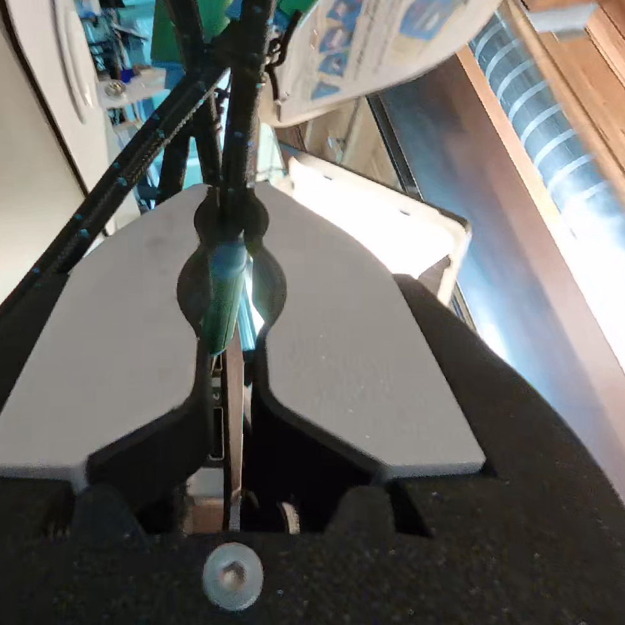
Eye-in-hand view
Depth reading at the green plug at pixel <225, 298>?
About 13.8 centimeters.
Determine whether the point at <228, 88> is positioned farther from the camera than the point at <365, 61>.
No.
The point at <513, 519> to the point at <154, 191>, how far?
About 28.8 centimeters.
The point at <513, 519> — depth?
About 6.7 centimeters.
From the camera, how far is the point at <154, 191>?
About 30.5 centimeters.
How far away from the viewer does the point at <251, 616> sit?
About 5.2 centimeters.
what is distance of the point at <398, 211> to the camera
About 66.9 centimeters.
